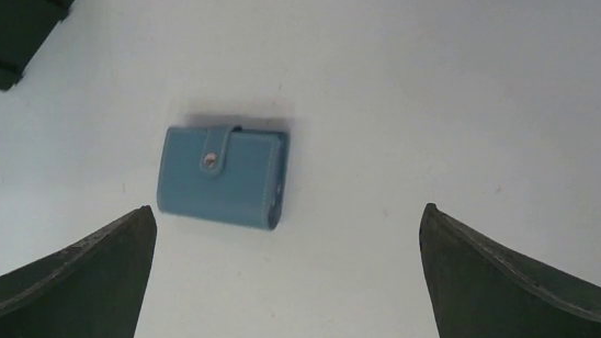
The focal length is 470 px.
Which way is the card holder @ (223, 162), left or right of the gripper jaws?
Left
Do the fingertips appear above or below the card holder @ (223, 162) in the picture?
Below
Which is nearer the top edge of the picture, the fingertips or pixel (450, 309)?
The fingertips
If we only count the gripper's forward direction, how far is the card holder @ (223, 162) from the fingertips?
About 14.8 centimeters
